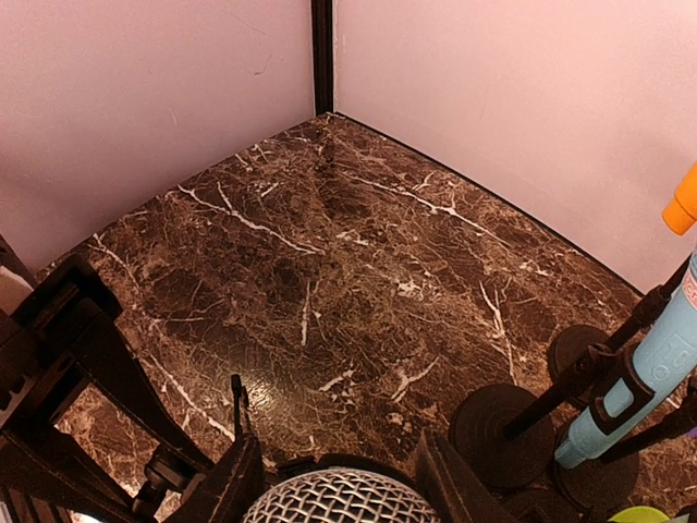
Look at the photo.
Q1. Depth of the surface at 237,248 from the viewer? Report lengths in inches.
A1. Measured from the camera, the surface at 237,248 is 18.9 inches away.

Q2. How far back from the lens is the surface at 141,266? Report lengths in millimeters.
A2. The surface at 141,266 lies at roughly 460 millimeters from the camera.

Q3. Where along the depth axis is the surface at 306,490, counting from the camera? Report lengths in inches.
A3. Measured from the camera, the surface at 306,490 is 2.6 inches away.

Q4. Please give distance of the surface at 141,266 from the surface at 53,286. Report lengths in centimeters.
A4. Measured in 3D, the distance from the surface at 141,266 to the surface at 53,286 is 38.1 centimeters.

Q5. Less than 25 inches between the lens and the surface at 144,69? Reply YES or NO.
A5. YES.

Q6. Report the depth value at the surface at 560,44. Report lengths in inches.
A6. Relative to the camera, the surface at 560,44 sits at a depth of 14.4 inches.

